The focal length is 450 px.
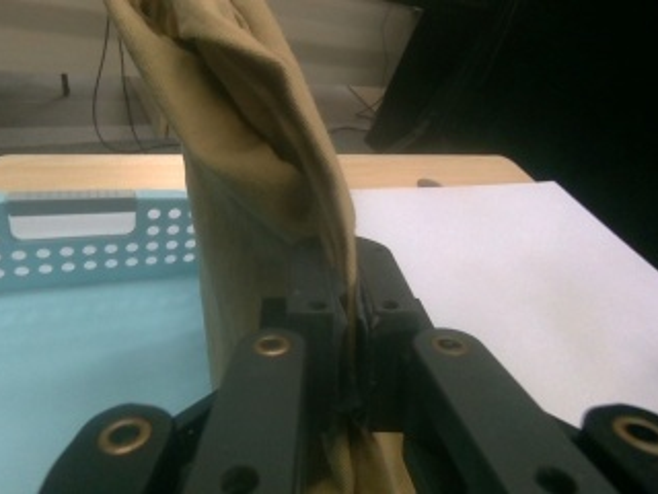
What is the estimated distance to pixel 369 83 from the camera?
6.073 feet

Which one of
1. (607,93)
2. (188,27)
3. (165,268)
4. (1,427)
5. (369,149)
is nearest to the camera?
(188,27)

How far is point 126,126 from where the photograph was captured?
1.570 meters

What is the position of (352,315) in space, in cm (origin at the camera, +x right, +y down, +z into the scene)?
(0.5, 1.4, 9.0)

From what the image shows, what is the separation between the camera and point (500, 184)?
0.740 meters

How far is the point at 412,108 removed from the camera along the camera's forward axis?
1.660m

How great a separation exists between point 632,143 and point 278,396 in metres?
1.287

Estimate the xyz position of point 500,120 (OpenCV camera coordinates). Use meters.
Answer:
(0.532, -0.395, 1.438)

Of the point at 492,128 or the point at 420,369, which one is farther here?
the point at 492,128

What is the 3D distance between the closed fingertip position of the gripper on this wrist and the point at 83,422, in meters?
0.239

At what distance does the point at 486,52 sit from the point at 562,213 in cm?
96.3

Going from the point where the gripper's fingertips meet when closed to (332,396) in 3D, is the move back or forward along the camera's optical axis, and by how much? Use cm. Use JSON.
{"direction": "back", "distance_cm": 3.3}

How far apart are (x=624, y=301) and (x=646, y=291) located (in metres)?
0.061

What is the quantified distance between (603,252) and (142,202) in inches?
24.26

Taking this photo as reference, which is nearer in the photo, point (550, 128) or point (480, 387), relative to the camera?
point (480, 387)

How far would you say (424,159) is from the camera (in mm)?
716

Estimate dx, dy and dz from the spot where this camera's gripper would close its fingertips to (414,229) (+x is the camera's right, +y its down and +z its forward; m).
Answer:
(0.099, -0.028, 0.422)

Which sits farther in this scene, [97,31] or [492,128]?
[492,128]

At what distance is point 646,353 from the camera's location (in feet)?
1.705

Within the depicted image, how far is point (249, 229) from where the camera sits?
0.131 meters

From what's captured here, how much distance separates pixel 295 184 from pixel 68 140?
160.7 cm

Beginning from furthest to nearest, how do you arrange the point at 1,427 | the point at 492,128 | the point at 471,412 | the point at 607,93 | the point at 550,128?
the point at 492,128
the point at 550,128
the point at 607,93
the point at 1,427
the point at 471,412

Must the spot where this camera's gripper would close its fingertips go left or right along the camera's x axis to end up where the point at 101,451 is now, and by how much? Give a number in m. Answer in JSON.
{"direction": "left", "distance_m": 0.028}

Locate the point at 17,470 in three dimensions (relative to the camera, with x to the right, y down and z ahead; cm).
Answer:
(-17.6, 12.6, 23.6)

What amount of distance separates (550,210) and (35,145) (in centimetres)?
145.3

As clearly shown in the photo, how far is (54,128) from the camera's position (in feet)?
4.701

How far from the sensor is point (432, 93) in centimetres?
159.9
